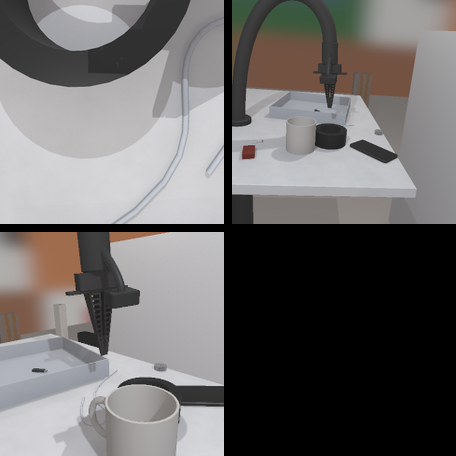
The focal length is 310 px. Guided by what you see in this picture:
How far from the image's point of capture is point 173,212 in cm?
20.2

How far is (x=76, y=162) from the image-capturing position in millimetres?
201

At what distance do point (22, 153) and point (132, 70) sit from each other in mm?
103

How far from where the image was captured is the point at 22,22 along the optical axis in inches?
6.23

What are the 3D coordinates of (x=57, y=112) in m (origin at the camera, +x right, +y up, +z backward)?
(-0.035, 0.000, -0.196)

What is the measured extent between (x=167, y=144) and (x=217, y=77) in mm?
52

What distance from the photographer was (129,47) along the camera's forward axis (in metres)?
0.140

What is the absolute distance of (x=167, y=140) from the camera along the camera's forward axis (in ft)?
0.638

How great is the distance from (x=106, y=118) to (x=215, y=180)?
0.264 feet

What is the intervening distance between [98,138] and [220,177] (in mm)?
82

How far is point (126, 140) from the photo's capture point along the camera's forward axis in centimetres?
19.6

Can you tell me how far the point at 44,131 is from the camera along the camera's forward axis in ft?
0.653

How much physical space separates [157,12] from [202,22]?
0.057 m

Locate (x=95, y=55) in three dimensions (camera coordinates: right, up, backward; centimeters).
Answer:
(-0.7, 2.6, -14.1)

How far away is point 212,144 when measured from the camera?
0.193 metres

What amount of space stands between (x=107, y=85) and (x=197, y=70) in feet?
0.184

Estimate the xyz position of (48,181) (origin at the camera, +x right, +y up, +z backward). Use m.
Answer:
(-0.043, -0.046, -0.204)

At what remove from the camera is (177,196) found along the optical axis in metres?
0.200
